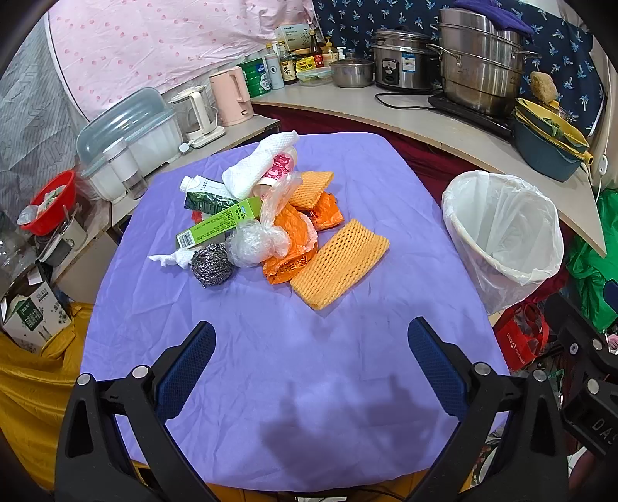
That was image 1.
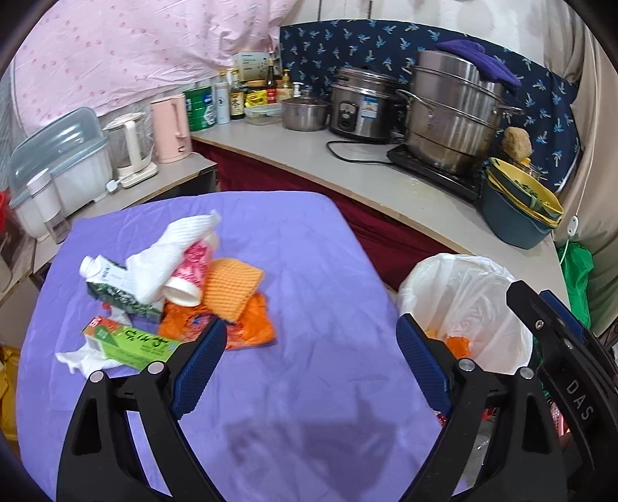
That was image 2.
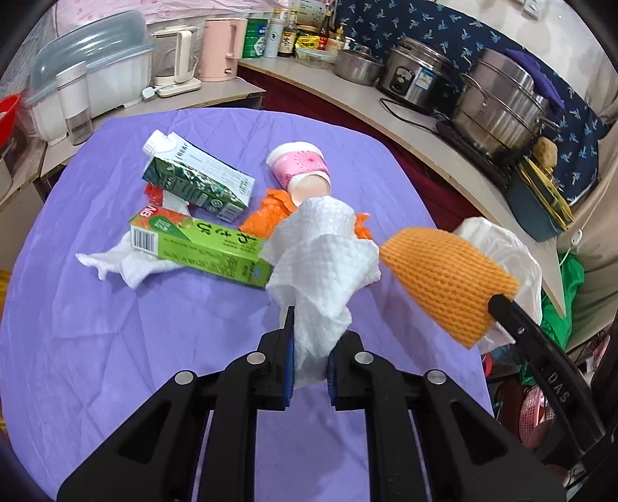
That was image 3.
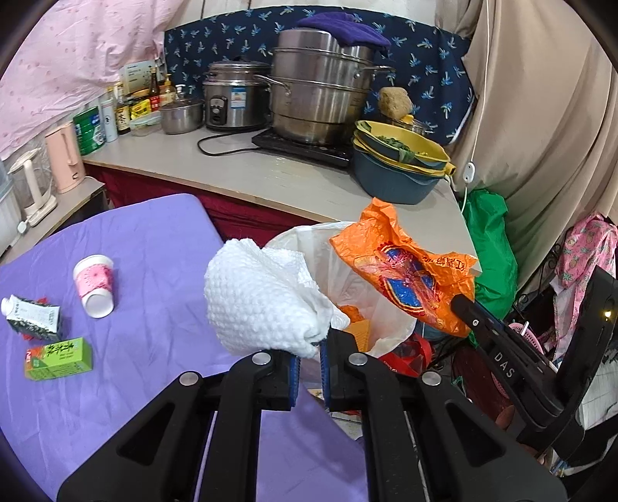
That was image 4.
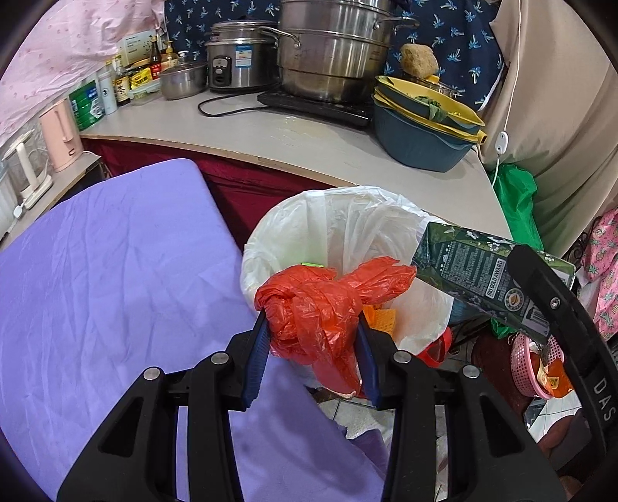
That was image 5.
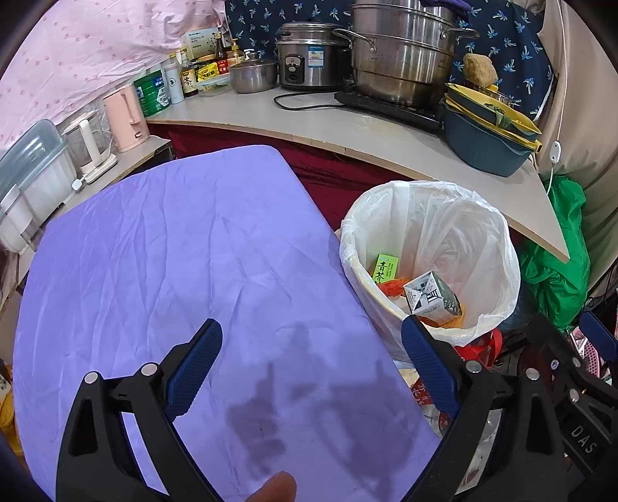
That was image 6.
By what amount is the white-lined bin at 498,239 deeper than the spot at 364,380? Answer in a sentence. Relative to the spot at 364,380, the white-lined bin at 498,239 is further back by 6.4 centimeters.
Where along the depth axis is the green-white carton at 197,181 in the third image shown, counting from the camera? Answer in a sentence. The camera depth at the green-white carton at 197,181 in the third image shown is 20.8 centimeters.
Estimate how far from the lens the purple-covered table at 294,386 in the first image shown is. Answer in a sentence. Looking through the camera, the purple-covered table at 294,386 in the first image shown is about 22.6 centimeters away.
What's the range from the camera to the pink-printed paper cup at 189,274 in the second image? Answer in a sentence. The pink-printed paper cup at 189,274 in the second image sits 23.7 centimeters from the camera.
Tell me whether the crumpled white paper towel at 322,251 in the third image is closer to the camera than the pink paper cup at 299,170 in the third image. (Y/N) Y
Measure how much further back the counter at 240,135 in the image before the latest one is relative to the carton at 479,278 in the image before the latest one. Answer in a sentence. The extra depth of the counter at 240,135 in the image before the latest one over the carton at 479,278 in the image before the latest one is 30.2 centimeters.
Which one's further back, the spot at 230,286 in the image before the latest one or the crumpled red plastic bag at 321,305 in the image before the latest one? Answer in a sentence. Between the spot at 230,286 in the image before the latest one and the crumpled red plastic bag at 321,305 in the image before the latest one, the object deeper in the scene is the spot at 230,286 in the image before the latest one.
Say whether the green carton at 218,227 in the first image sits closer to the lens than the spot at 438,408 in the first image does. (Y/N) N
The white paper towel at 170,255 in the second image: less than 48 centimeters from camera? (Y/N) Y
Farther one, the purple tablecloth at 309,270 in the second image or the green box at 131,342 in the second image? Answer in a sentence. Of the purple tablecloth at 309,270 in the second image and the green box at 131,342 in the second image, the one sitting further away is the purple tablecloth.
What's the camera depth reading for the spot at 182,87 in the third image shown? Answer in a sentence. Along the camera's viewing axis, the spot at 182,87 in the third image shown is 49.2 centimeters out.
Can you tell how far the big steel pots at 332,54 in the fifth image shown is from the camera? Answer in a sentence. The big steel pots at 332,54 in the fifth image shown appears at a camera distance of 36.5 centimeters.
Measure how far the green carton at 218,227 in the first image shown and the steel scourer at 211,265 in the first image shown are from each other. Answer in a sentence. The steel scourer at 211,265 in the first image shown lies at a distance from the green carton at 218,227 in the first image shown of about 5.6 centimeters.
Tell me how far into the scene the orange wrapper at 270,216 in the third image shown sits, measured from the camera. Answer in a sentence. The distance from the camera to the orange wrapper at 270,216 in the third image shown comes out to 25.6 centimeters.
